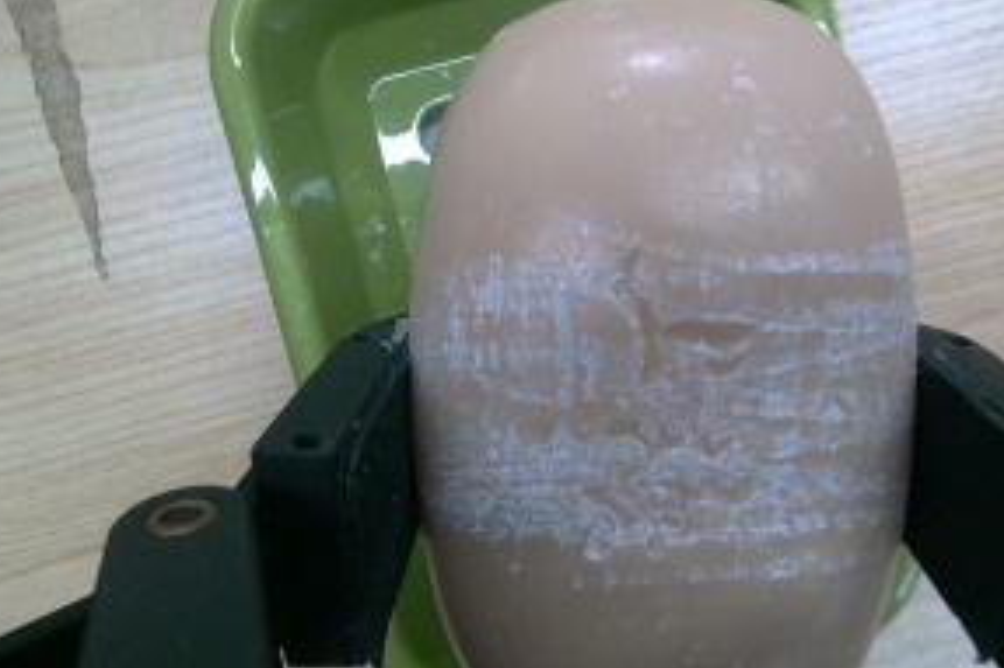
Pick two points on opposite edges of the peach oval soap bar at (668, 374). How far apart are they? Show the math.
Physical size ~ 5.2 cm
Endpoints: (414, 374), (911, 374)
Size in pixels = 911 - 414 = 497 px
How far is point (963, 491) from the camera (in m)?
0.077
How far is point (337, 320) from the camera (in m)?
0.123
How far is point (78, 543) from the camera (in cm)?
15.8
